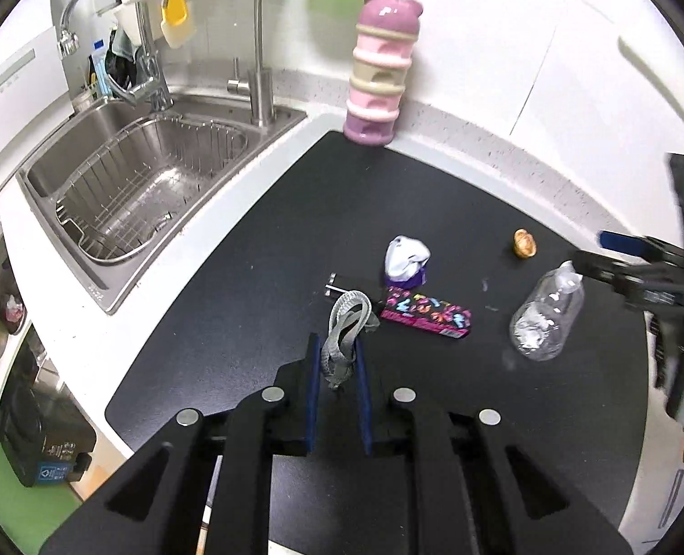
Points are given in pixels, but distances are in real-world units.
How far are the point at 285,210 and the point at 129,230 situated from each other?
0.376 metres

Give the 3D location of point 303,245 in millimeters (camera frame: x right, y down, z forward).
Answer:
(-36, -30, 262)

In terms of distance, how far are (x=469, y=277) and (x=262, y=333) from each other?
20.4 centimetres

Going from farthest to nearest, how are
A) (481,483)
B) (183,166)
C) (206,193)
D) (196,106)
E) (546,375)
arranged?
(183,166) → (196,106) → (206,193) → (546,375) → (481,483)

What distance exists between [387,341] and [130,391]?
0.739 feet

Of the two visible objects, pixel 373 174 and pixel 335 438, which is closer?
pixel 335 438

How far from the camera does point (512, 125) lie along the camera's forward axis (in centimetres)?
31.2

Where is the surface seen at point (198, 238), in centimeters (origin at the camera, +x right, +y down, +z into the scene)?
(-14.6, -4.0, 25.5)

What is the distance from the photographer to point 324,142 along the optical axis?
35.5 centimetres

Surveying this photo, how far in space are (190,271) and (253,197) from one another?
0.355 ft

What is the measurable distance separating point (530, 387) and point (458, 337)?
9.9 centimetres

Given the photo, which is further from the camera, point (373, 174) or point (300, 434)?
point (373, 174)

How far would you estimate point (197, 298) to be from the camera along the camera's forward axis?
22.3 centimetres

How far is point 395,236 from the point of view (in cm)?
28.0

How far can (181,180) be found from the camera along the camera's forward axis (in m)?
0.482

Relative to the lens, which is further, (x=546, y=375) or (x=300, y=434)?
(x=546, y=375)

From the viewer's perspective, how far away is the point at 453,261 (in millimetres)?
272

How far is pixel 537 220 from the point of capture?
33.1 centimetres

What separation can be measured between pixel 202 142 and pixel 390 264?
40.4cm

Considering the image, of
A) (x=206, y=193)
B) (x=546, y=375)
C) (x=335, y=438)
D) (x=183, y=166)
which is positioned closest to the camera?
(x=335, y=438)

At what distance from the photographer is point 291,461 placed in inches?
6.57

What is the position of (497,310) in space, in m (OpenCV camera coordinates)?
(0.157, 0.034, 0.248)

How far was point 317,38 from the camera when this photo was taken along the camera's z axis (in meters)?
0.322
